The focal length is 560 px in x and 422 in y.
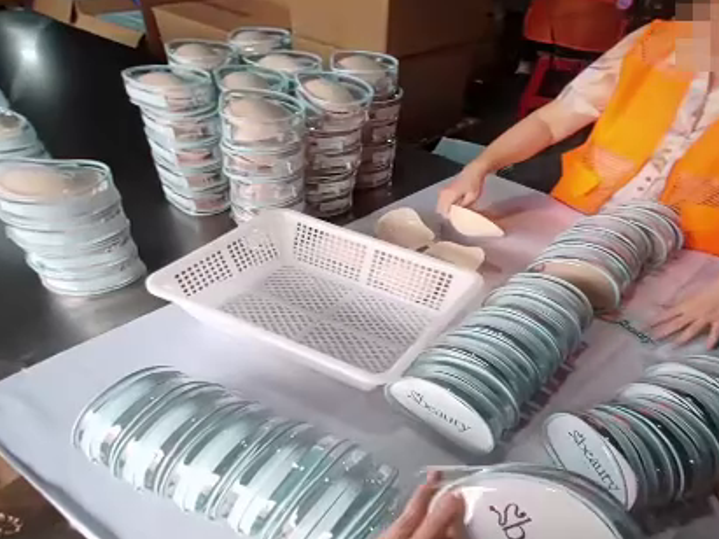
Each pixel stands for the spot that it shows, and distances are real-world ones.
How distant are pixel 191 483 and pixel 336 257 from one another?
0.541 metres

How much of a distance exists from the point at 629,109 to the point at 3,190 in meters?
1.009

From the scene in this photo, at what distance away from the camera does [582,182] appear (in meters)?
1.131

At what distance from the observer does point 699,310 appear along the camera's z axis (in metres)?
0.848

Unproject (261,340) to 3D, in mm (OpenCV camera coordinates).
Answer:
(-147, 145, 844)

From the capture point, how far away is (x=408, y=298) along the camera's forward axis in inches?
36.74

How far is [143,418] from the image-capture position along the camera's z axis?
0.615 m

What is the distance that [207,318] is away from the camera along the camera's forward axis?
0.861m

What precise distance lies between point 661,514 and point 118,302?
964 millimetres

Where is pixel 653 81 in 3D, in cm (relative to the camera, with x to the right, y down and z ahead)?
(49.5, -41.7, 94.1)

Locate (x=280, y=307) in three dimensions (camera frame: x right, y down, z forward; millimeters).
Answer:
(-133, 88, 957)

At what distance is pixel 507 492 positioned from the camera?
1.236 feet

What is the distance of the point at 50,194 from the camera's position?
0.839 meters

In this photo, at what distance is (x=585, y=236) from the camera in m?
0.949

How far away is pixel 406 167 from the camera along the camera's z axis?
111.69 inches
